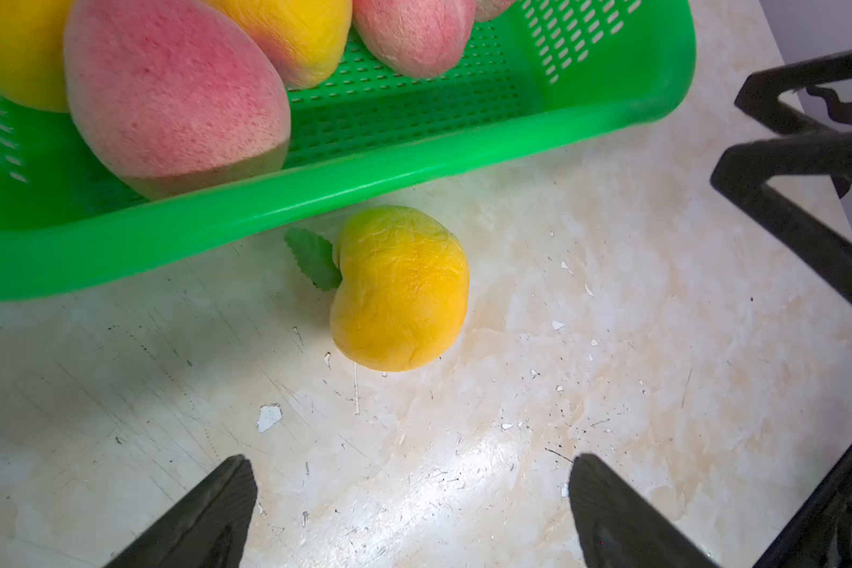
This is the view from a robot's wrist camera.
- In the camera's view, which way, right or left, should the peach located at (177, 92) be pushed to move it toward the gripper?
- right
- Suppose the gripper grabbed at its current spot and missed the peach; from the camera's view, was the miss to the left or right of the peach?
- right
